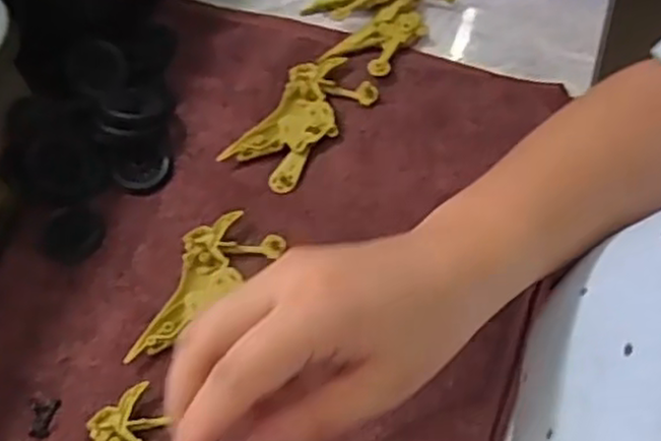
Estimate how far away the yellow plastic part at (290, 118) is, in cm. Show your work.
Edge pixels: (342, 56), (241, 162)
Real size ≈ 9.5 cm
Size in the image = √((342 - 241)² + (162 - 56)²) = 146 px
Focal length ≈ 720 px
Depth = focal length · real size / size in the image = 720 · 9.5 / 146 = 46.8 cm
